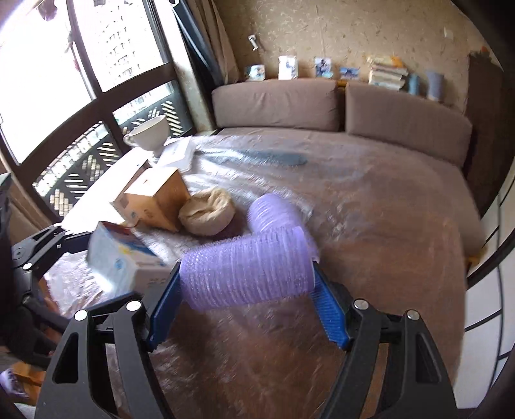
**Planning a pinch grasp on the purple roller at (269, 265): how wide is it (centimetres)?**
Roughly 3.6 centimetres.

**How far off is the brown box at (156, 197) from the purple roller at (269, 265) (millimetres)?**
Roughly 140 millimetres.

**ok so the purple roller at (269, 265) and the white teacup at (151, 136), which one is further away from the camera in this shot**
The white teacup.

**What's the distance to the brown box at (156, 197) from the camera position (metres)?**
Roughly 0.180 metres.

